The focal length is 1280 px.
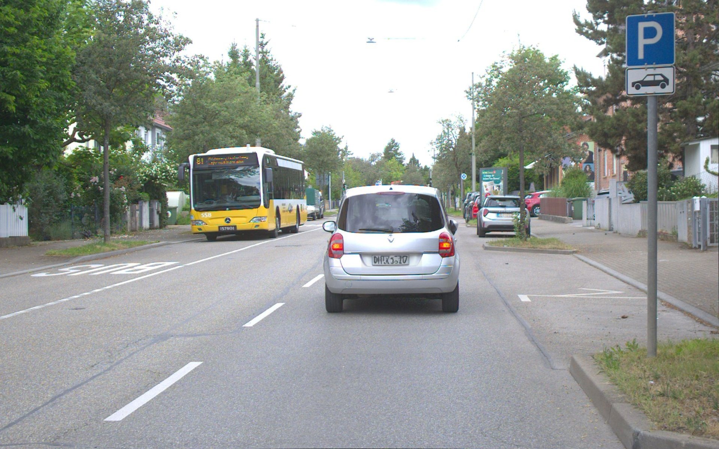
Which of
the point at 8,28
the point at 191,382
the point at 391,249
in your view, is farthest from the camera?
the point at 8,28

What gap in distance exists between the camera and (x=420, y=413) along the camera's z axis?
888cm

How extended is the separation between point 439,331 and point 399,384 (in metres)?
3.63

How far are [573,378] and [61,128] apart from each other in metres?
22.9

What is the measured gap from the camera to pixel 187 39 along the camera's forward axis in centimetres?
3548

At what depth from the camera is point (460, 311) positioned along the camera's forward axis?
15198 mm

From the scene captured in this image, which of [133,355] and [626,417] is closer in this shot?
[626,417]

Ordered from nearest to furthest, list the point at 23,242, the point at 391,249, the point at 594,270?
1. the point at 391,249
2. the point at 594,270
3. the point at 23,242

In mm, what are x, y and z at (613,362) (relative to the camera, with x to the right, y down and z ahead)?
(2001, 1108, 10025)

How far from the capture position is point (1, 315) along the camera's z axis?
52.2 ft

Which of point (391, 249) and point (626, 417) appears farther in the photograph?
point (391, 249)

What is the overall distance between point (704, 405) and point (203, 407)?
11.1ft

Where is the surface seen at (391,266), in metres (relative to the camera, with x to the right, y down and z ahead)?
(0.40, 0.54, 14.84)

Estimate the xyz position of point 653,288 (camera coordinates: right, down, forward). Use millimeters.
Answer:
(4558, 1051, 19751)

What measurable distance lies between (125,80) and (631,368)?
2675cm

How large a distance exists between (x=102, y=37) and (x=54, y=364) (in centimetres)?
2569

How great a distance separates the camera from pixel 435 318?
1504 centimetres

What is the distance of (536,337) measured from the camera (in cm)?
1289

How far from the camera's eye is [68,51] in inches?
1219

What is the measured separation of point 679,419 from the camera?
24.8 feet

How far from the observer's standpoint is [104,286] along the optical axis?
66.5 ft

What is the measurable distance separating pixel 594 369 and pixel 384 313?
571cm

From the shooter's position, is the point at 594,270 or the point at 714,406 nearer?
the point at 714,406
